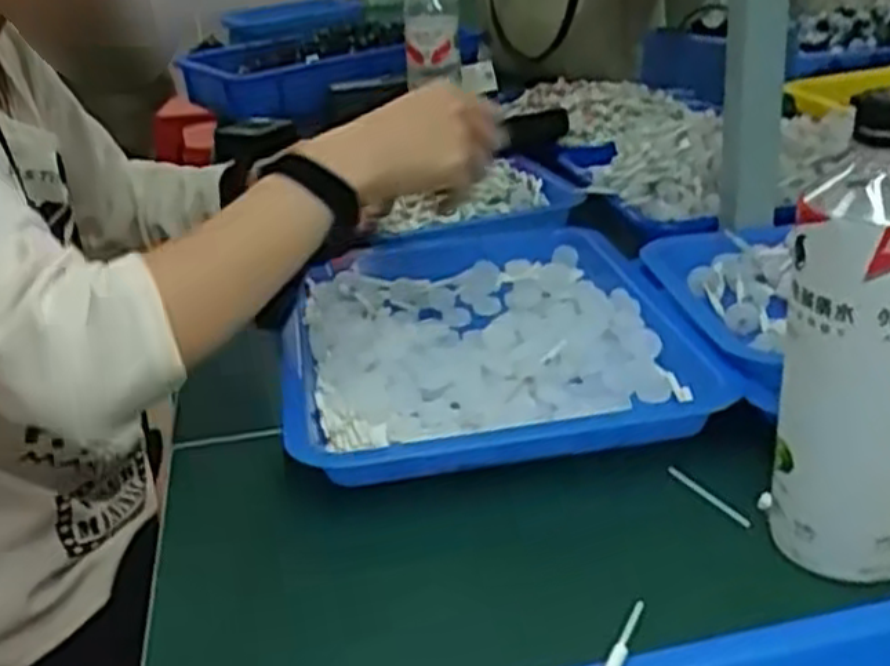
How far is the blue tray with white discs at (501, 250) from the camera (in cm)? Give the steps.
Endpoints: (283, 449), (740, 378)
Real size: about 32.5 cm
Size in pixels = sqrt((740 - 283)^2 + (449 - 378)^2) = 462 px
Focal length: about 990 px
Distance = focal length * real size / size in pixels = 990 * 32.5 / 462 = 69.6 cm
